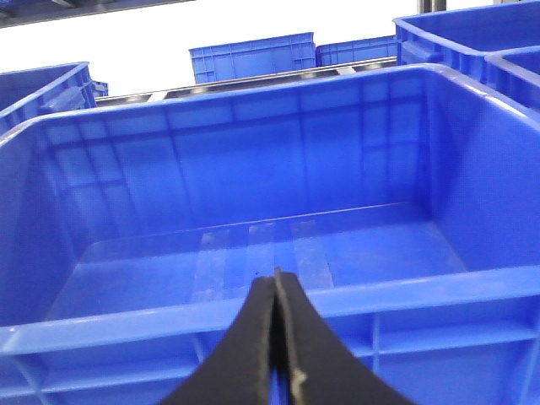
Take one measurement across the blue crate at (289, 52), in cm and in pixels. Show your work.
Physical size ≈ 39.0 cm
Edge pixels: (193, 66), (314, 49)
Size in the image = √((314 - 193)² + (66 - 49)²) = 122 px
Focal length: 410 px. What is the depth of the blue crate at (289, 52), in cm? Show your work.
Distance from the camera = focal length × physical size / size in the image = 410 × 39.0 / 122 = 131.1 cm
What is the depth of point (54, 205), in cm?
43.6
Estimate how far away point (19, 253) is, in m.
0.369
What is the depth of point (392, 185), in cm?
47.4
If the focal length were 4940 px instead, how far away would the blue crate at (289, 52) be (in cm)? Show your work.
Distance from the camera = focal length × physical size / size in the image = 4940 × 39.0 / 122 = 1579.2 cm
